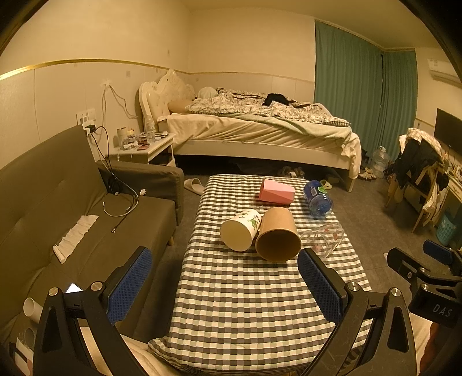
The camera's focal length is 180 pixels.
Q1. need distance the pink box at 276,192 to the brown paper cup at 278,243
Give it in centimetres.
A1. 16.5

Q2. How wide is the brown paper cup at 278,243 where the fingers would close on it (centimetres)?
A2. 8.0

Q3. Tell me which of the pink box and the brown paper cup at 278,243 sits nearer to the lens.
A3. brown paper cup

